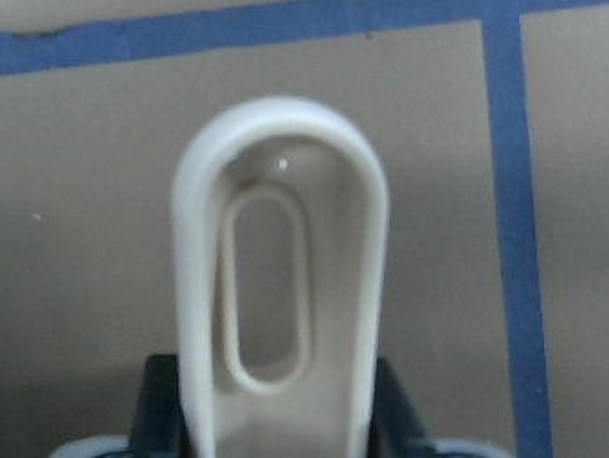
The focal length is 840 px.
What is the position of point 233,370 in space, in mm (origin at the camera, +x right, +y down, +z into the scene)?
(-13, 25, 151)

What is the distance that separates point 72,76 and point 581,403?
0.15 metres

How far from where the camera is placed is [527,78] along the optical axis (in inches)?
8.35

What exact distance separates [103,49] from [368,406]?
0.11 meters

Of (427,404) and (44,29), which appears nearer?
(44,29)

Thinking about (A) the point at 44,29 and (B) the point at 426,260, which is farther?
(B) the point at 426,260

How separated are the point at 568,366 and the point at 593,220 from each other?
3.8cm

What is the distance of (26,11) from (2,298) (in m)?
0.07

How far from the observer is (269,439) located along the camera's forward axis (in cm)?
15.1

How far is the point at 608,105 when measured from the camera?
21.7cm

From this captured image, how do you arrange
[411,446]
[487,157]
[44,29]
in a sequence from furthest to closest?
[487,157]
[44,29]
[411,446]

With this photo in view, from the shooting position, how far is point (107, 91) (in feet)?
0.64

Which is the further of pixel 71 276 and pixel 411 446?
pixel 71 276

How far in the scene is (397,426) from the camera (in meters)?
0.13

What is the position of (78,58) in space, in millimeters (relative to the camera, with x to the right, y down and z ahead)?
(-53, -40, 193)

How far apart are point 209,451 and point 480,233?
11.0 cm

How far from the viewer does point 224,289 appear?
14.8 cm

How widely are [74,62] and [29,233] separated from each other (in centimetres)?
4.2

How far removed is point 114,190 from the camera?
0.20m

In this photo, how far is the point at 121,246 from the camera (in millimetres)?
201

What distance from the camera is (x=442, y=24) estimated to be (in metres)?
0.21

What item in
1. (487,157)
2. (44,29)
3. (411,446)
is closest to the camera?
(411,446)

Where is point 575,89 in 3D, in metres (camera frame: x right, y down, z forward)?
(0.066, -0.034, 0.215)
